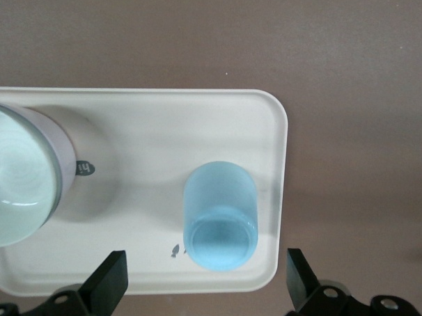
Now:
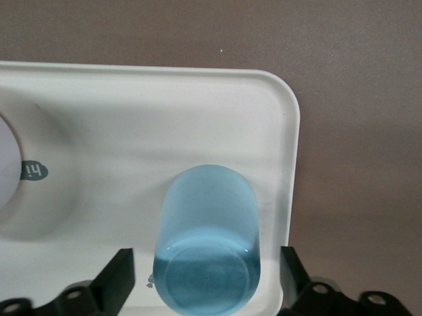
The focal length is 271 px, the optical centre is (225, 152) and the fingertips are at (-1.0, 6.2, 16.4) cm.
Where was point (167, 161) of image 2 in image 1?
[186, 158]
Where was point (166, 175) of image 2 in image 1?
[185, 170]
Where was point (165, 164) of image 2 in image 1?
[184, 161]
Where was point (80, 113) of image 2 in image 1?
[119, 124]
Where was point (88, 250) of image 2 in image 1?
[126, 229]
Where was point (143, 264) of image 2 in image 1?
[168, 239]
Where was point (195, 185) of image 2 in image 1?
[209, 177]
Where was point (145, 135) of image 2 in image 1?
[169, 139]
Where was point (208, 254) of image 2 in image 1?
[221, 225]
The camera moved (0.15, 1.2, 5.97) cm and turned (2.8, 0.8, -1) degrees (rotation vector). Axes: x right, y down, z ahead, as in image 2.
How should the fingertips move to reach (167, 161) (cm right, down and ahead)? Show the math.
In image 1: (186, 158)
Lens distortion: small
With the camera's turn undone = (186, 158) rotated by (-2.8, -0.8, 1) degrees = (182, 171)
Parallax in x = 182 - 167 = 15 px
Pixels from centre = 182 - 225 = -43 px
Depth = (focal length · move right - pixels from centre · move ahead) / parallax = (271 · 0.15 - (-43) · 5.97) / 15 = (40.65 - (-256.71)) / 15 = 297.36 / 15 = 19.8 cm
Right of the camera = (x - centre x) · depth / focal length = (167 - 225) · 19.8 / 271 = -4.2 cm
Down from the camera = (y - centre y) · depth / focal length = (161 - 152) · 19.8 / 271 = 0.7 cm
Offset = (right, down, depth) - fingertips = (-4.2, 0.7, 19.8) - (-1.0, 6.2, 16.4) = (-3.2, -5.5, 3.4) cm
Is that point where the fingertips would close? no
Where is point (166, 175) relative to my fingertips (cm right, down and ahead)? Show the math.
In image 1: (185, 170)
Lens distortion: small
With the camera's turn undone = (185, 170) rotated by (-2.8, -0.8, 1) degrees = (181, 183)
Parallax in x = 181 - 166 = 15 px
Pixels from centre = 181 - 225 = -44 px
Depth = (focal length · move right - pixels from centre · move ahead) / parallax = (271 · 0.15 - (-44) · 5.97) / 15 = (40.65 - (-262.68)) / 15 = 303.33 / 15 = 20.2 cm
Right of the camera = (x - centre x) · depth / focal length = (166 - 225) · 20.2 / 271 = -4.4 cm
Down from the camera = (y - centre y) · depth / focal length = (175 - 152) · 20.2 / 271 = 1.7 cm
Offset = (right, down, depth) - fingertips = (-4.4, 1.7, 20.2) - (-1.0, 6.2, 16.4) = (-3.4, -4.5, 3.8) cm
Is that point where the fingertips would close? no
